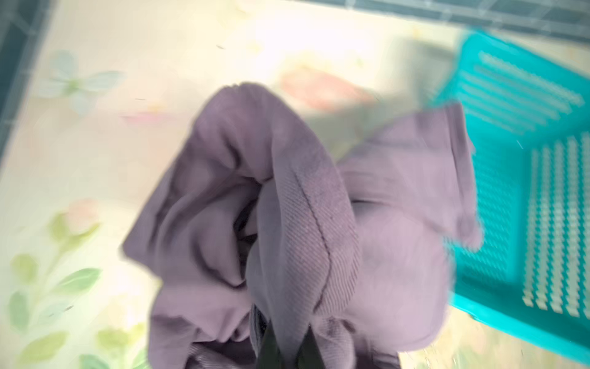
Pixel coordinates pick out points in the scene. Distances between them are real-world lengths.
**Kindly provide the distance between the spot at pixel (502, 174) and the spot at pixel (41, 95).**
739 mm

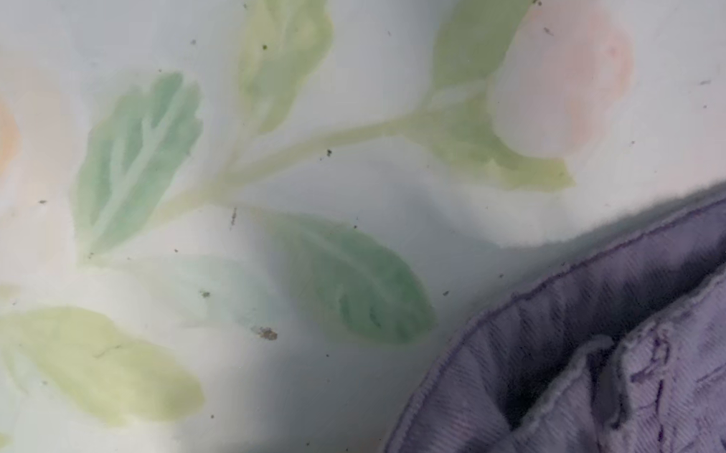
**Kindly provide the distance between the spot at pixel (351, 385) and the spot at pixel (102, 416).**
70 mm

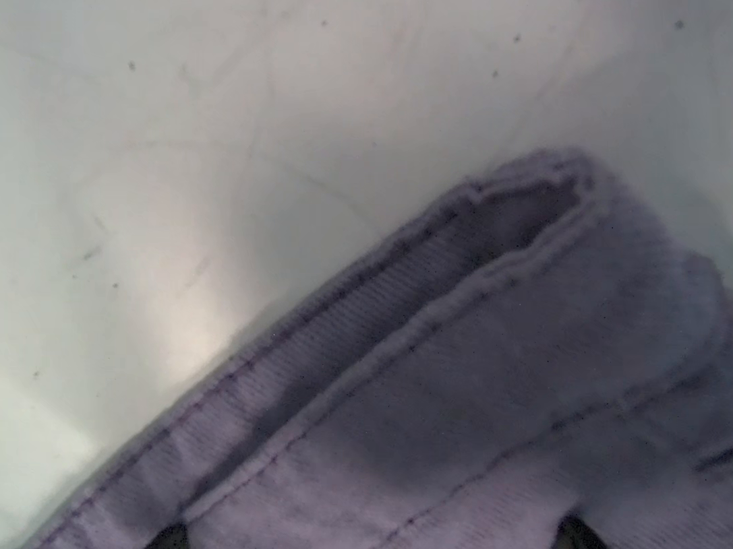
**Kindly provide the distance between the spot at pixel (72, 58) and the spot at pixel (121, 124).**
11 mm

